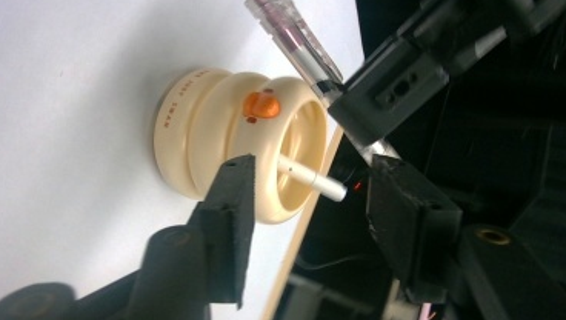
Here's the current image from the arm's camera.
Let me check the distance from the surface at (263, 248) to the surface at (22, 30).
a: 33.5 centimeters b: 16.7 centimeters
a
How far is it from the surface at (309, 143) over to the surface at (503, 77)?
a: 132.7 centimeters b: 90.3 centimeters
a
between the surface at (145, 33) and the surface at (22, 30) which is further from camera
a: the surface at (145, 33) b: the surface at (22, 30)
a
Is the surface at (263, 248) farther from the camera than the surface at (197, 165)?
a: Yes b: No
a
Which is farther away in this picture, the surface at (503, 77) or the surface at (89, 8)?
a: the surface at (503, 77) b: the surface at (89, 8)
a
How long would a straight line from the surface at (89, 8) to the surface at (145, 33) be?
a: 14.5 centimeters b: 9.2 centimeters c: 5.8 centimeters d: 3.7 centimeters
d
